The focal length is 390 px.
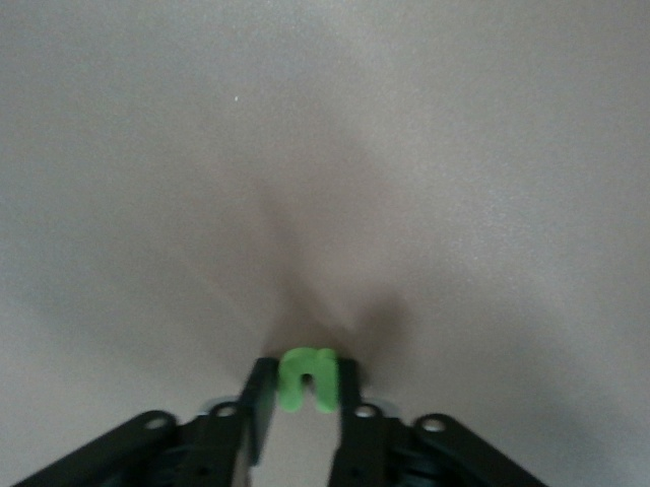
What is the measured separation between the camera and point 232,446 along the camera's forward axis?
0.309ft

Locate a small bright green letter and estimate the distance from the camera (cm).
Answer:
(308, 360), 14.5 cm

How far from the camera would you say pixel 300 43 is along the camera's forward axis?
127mm

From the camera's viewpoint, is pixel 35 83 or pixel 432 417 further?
pixel 35 83

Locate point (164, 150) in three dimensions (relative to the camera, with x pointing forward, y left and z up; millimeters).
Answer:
(137, 57, 34)

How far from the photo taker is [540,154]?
131mm

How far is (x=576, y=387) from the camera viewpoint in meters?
0.150

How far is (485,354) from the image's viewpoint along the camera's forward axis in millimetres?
148

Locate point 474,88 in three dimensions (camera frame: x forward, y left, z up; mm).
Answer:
(127, -48, 52)

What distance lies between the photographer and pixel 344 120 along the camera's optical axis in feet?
0.431

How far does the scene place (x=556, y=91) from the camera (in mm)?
126

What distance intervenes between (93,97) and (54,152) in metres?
0.025

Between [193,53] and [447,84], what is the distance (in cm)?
8.4

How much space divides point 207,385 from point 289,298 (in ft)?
0.167

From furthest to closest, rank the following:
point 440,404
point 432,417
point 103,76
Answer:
point 440,404 → point 103,76 → point 432,417

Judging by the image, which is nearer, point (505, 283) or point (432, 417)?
point (432, 417)

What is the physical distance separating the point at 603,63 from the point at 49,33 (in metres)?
0.181

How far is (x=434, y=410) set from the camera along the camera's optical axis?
0.155m
